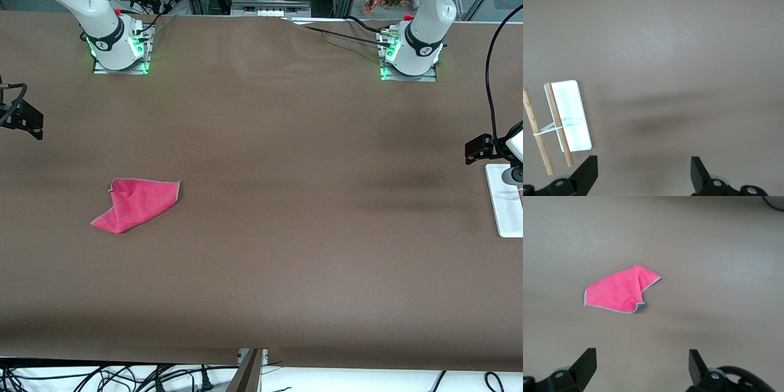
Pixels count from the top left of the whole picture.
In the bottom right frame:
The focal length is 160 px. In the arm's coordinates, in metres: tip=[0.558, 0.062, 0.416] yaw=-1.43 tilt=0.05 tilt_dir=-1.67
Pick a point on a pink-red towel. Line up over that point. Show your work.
Pink-red towel: at (621, 292)
Spot straight below the gripper: (644, 296)
Error right in the picture ≈ -0.086 m
Error up in the picture ≈ 0.016 m
Picture right, in the arm's axes = (cos(yaw), sin(yaw)) = (cos(-1.43), sin(-1.43)) = (0.140, -0.990)
Picture up, in the arm's axes = (-sin(yaw), cos(yaw)) = (0.990, 0.140)
Move = error right · picture right + error up · picture up = -0.086 · (0.140, -0.990) + 0.016 · (0.990, 0.140) = (0.004, 0.087) m
New position = tip + move = (0.558, 0.062) + (0.004, 0.087) = (0.562, 0.149) m
Length of the move = √(0.004² + 0.087²) = 0.087 m
Lined up before the move (within 0.02 m)? 0.087 ≥ 0.02, so no
